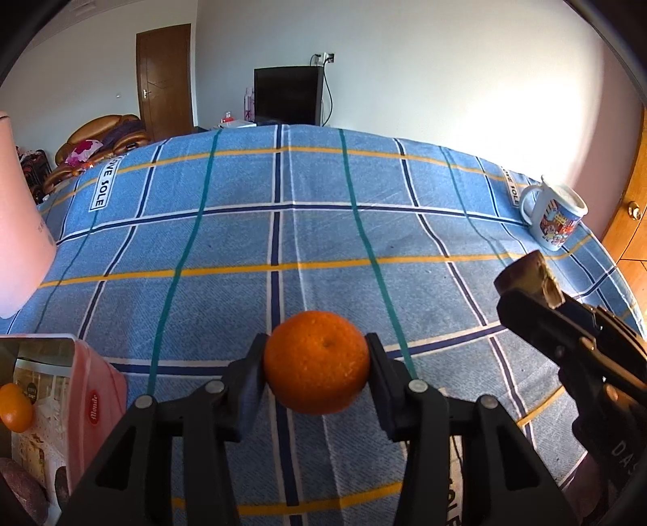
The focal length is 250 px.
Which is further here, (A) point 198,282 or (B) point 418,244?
(B) point 418,244

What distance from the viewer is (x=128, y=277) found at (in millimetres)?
164

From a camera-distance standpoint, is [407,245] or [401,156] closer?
[407,245]

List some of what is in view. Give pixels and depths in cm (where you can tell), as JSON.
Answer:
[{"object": "printed mug", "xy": [556, 220]}, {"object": "pink kettle", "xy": [20, 226]}, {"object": "pink tin", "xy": [87, 388]}, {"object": "small orange fruit", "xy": [15, 407]}, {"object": "blue checked cloth", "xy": [282, 226], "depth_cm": 22.1}]

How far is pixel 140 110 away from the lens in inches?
93.88

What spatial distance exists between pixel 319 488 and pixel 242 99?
2887mm

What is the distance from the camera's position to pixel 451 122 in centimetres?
85.4

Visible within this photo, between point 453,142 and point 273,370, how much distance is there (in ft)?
4.08

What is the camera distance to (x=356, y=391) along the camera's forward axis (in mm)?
92

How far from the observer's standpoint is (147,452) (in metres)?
0.04

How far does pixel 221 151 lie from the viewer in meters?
0.24

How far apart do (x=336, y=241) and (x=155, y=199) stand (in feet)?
0.67

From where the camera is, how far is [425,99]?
0.88 meters

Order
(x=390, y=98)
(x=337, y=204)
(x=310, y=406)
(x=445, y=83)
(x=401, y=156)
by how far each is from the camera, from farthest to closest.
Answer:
(x=390, y=98), (x=445, y=83), (x=401, y=156), (x=337, y=204), (x=310, y=406)

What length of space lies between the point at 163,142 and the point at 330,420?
353mm

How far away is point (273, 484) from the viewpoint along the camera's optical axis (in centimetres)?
8.6

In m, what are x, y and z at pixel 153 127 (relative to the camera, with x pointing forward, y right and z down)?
(2.746, -2.584, -2.367)

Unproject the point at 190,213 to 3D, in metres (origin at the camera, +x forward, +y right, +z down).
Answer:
(0.219, -0.126, -0.063)
